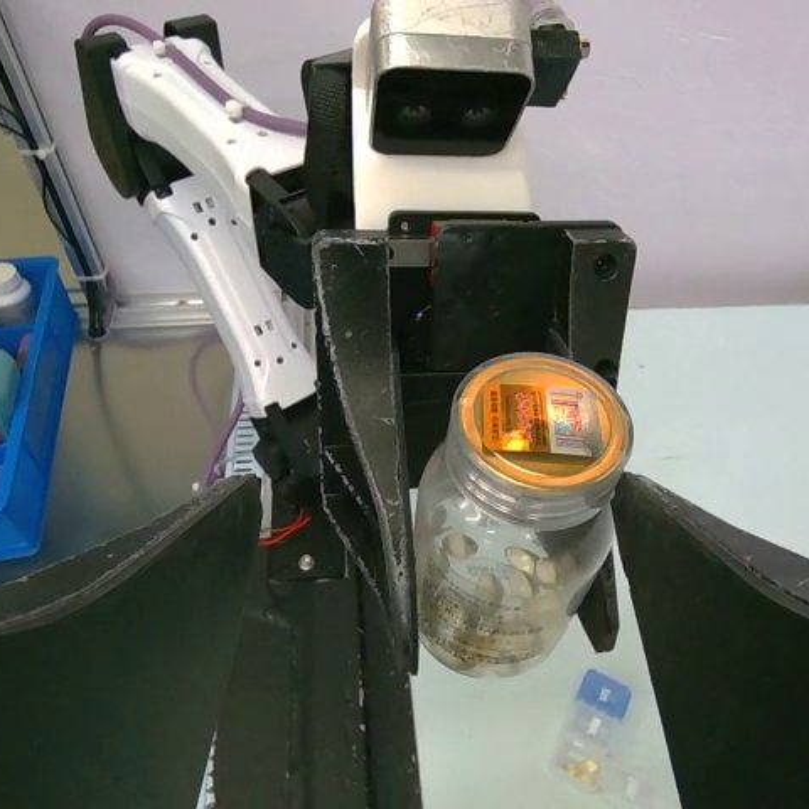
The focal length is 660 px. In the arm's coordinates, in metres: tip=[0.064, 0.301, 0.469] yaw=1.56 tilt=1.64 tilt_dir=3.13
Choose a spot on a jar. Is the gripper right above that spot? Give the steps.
Jar: at (513, 514)
Where the gripper would land: (430, 527)
Error right in the picture ≈ 0.017 m
Error up in the picture ≈ -0.008 m
Picture right, in the arm's axes = (cos(yaw), sin(yaw)) = (cos(1.56), sin(1.56)) = (0.011, 1.000)
Picture up, in the arm's axes = (-sin(yaw), cos(yaw)) = (-1.000, 0.011)
Move = error right * picture right + error up * picture up = 0.017 * (0.011, 1.000) + (-0.008) * (-1.000, 0.011) = (0.008, 0.017) m
New position = tip + move = (0.064, 0.301) + (0.008, 0.017) = (0.072, 0.318) m
Length of the move = sqrt(0.008^2 + 0.017^2) = 0.019 m
Lined up (within 0.02 m)? 0.019 < 0.02, so yes
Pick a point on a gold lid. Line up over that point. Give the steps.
Gold lid: at (543, 420)
Where the gripper would land: (430, 527)
Error right in the picture ≈ 0.024 m
Error up in the picture ≈ 0.009 m
Picture right, in the arm's axes = (cos(yaw), sin(yaw)) = (cos(1.56), sin(1.56)) = (0.011, 1.000)
Picture up, in the arm's axes = (-sin(yaw), cos(yaw)) = (-1.000, 0.011)
Move = error right * picture right + error up * picture up = 0.024 * (0.011, 1.000) + 0.009 * (-1.000, 0.011) = (-0.009, 0.024) m
New position = tip + move = (0.064, 0.301) + (-0.009, 0.024) = (0.055, 0.325) m
Length of the move = sqrt((-0.009)^2 + 0.024^2) = 0.026 m
Lined up already (within 0.02 m)? 0.026 >= 0.02, so no
